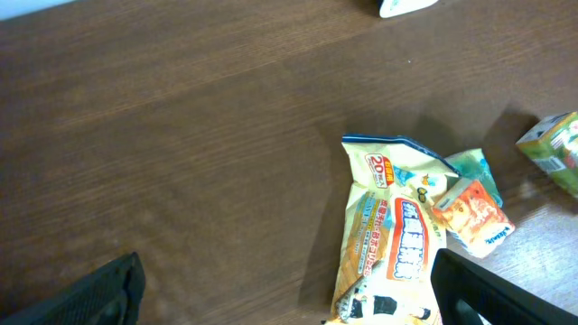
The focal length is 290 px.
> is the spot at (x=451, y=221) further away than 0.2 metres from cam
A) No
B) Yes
B) Yes
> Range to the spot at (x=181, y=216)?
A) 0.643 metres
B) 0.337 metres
B) 0.337 metres
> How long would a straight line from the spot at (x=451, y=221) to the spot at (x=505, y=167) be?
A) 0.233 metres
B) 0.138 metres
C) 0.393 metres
B) 0.138 metres
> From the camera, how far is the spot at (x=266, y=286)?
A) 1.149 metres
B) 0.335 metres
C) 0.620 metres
B) 0.335 metres
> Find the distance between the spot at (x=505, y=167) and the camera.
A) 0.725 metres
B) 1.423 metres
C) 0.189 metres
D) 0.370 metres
D) 0.370 metres
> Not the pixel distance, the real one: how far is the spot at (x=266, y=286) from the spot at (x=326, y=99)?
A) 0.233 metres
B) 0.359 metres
A) 0.233 metres
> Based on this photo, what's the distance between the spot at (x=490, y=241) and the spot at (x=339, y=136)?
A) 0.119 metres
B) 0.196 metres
B) 0.196 metres
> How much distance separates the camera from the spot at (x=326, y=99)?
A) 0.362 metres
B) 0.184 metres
A) 0.362 metres
